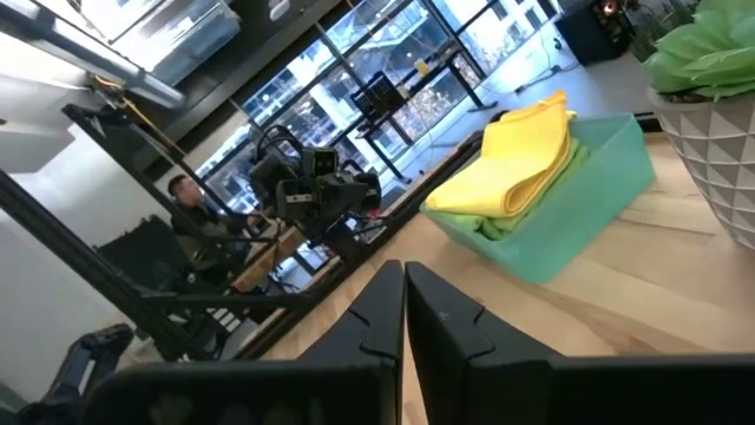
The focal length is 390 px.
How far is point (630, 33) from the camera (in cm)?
300.5
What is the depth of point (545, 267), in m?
0.365
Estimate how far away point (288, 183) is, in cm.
59.6
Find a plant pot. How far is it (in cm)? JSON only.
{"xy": [709, 129], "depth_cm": 20.1}
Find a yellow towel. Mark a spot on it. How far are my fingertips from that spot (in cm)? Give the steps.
Where the fingertips would meet: at (412, 276), depth ≈ 10.9 cm
Yellow towel: at (491, 190), depth ≈ 43.4 cm
Forward = object depth - fingertip depth = 43.4 - 10.9 = 32.5 cm
Right of the fingertips ≈ 12.0 cm
Down from the fingertips ≈ -4.1 cm
Straight-line distance = √(forward² + right² + down²) = √(32.5² + 12.0² + (-4.1)²) = 34.9 cm
